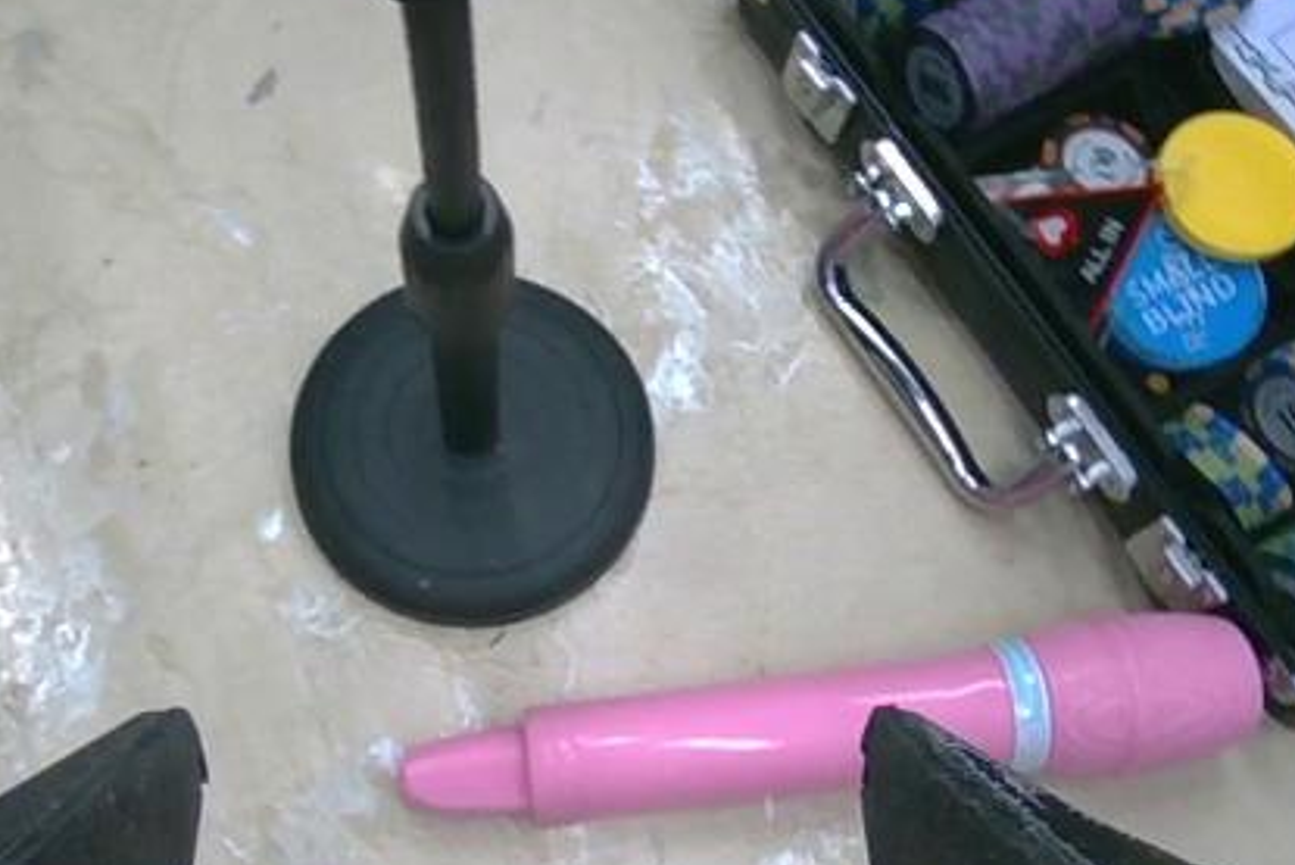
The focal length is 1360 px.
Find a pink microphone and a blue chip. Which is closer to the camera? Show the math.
Pink microphone: pixel (1106, 697), depth ≈ 36.0 cm
Blue chip: pixel (1190, 301), depth ≈ 41.6 cm
Comparison: 36.0 < 41.6
Closer: pink microphone
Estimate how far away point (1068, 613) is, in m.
0.408
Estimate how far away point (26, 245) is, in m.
0.428
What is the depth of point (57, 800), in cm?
11.4
